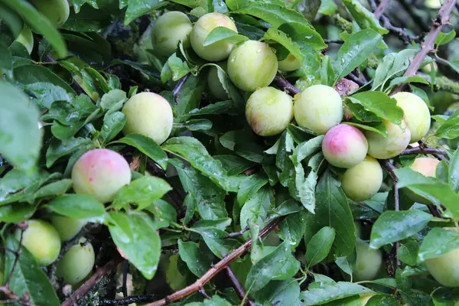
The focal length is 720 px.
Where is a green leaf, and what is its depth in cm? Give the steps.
Location: (137, 240)
Opposite edges: (120, 213), (155, 272)
Size in pixels = sqrt((155 - 120)^2 + (272 - 213)^2) = 69 px
Actual size ≈ 4.5 cm
Depth = focal length * actual size / size in pixels = 720 * 4.5 / 69 = 47.0 cm
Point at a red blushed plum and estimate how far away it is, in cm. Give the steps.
Location: (100, 174)
Opposite edges: (72, 179), (129, 169)
Size in pixels = sqrt((129 - 72)^2 + (179 - 169)^2) = 58 px
Actual size ≈ 3.9 cm
Depth = focal length * actual size / size in pixels = 720 * 3.9 / 58 = 48.4 cm
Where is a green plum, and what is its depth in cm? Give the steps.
Location: (148, 116)
Opposite edges: (126, 102), (170, 131)
Size in pixels = sqrt((170 - 126)^2 + (131 - 102)^2) = 53 px
Actual size ≈ 4.0 cm
Depth = focal length * actual size / size in pixels = 720 * 4.0 / 53 = 54.3 cm
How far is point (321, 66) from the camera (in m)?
0.61
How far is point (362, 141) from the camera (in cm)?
56.5
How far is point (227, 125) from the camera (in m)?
0.65
